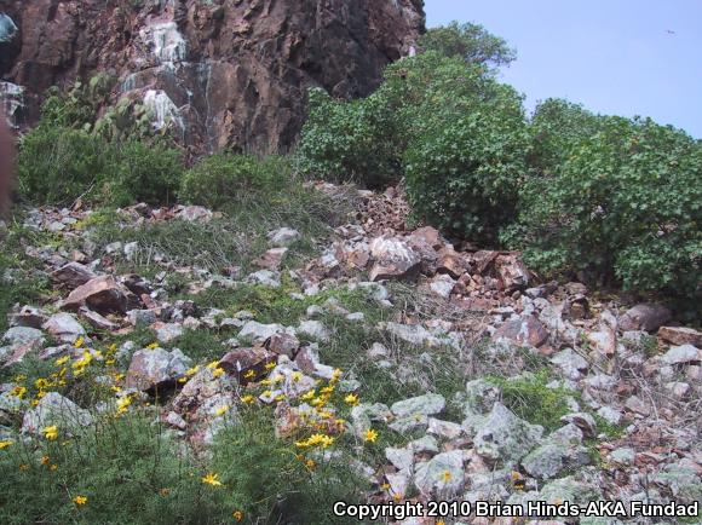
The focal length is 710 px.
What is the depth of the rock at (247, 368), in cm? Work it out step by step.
Endpoints: (218, 363), (274, 363)
Physical span ≈ 29.3 cm
Span in pixels = 274 − 218 = 56 px
Depth = focal length × physical span ÷ span in pixels = 710 × 29.3 ÷ 56 = 371.5 cm
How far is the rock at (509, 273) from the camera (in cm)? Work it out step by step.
Endpoints: (511, 254), (511, 292)
Physical span ≈ 31.0 cm
Span in pixels = 292 − 254 = 38 px
Depth = focal length × physical span ÷ span in pixels = 710 × 31.0 ÷ 38 = 579.2 cm
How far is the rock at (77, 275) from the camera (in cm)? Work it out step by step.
Endpoints: (53, 283), (88, 266)
Physical span ≈ 27.6 cm
Span in pixels = √((88 − 53)² + (283 − 266)²) = 39 px
Depth = focal length × physical span ÷ span in pixels = 710 × 27.6 ÷ 39 = 502.5 cm
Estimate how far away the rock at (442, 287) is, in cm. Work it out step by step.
Endpoints: (431, 279), (452, 291)
Physical span ≈ 18.5 cm
Span in pixels = √((452 − 431)² + (291 − 279)²) = 24 px
Depth = focal length × physical span ÷ span in pixels = 710 × 18.5 ÷ 24 = 547.3 cm
